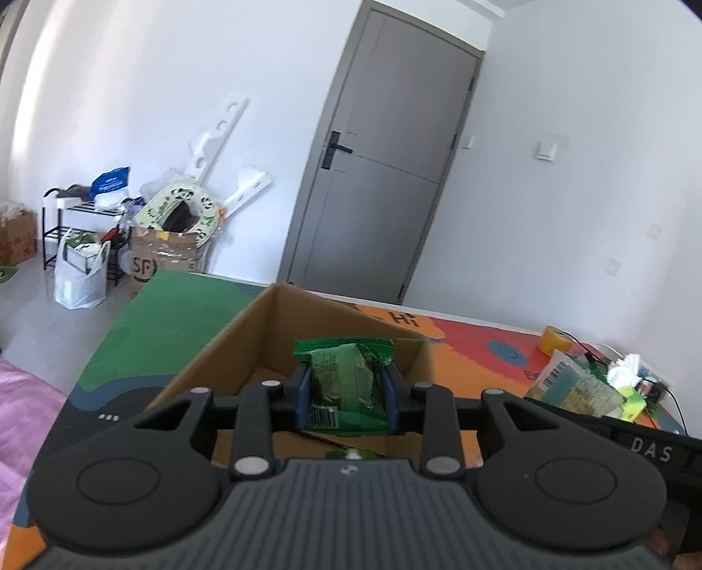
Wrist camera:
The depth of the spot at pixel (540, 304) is 45 in.
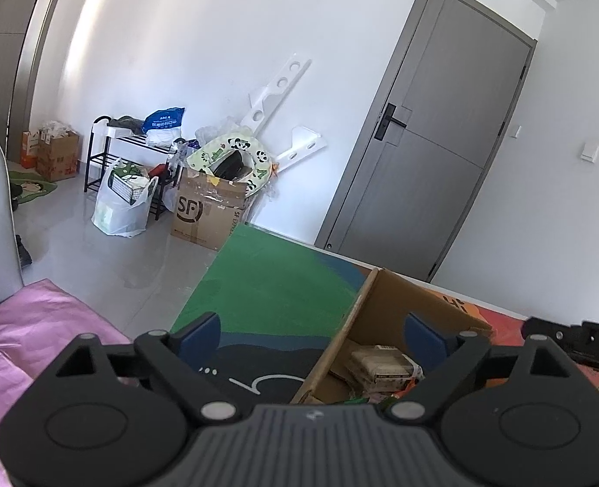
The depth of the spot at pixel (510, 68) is 60 in.
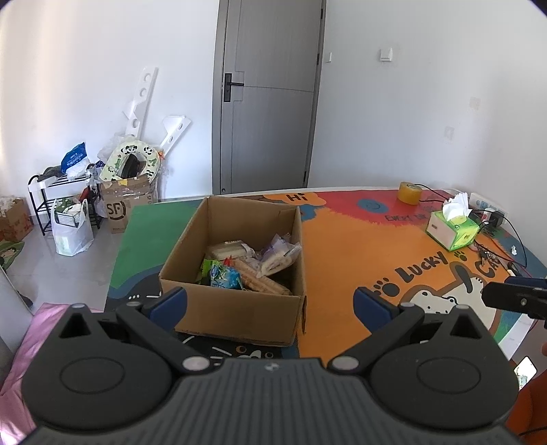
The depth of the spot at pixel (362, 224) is 23 in.
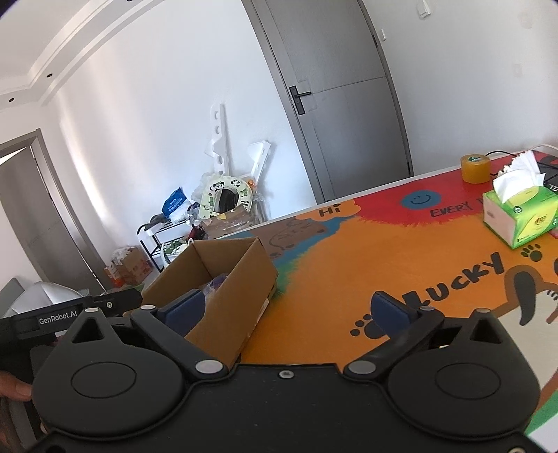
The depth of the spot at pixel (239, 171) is 80 in.
